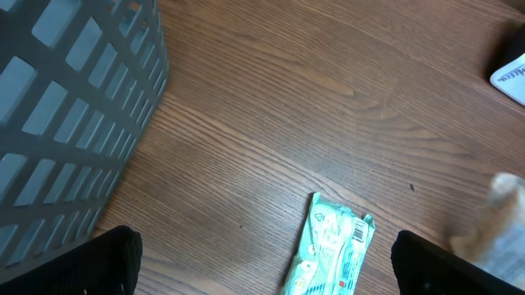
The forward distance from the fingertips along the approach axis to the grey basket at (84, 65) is 7.5 centimetres.
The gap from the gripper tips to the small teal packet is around 22.2 centimetres.
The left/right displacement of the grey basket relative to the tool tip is 9.5 centimetres to the left.
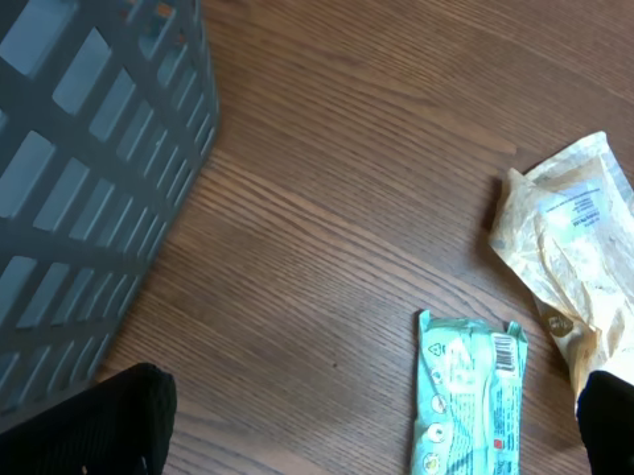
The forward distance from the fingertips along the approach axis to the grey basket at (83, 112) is 7.6 centimetres.
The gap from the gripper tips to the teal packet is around 21.8 centimetres.
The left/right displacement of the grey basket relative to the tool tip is 9.6 centimetres to the left.
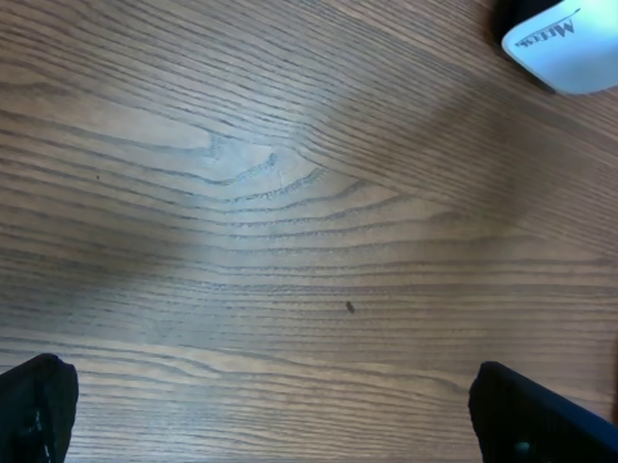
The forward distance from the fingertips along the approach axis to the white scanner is 20.0 centimetres.
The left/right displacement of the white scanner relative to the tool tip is 19.2 centimetres to the right.
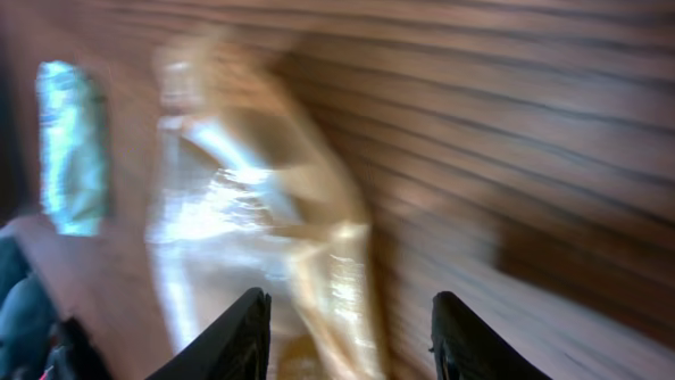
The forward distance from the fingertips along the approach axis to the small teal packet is 17.0 centimetres.
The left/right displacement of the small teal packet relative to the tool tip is 21.3 centimetres to the left.
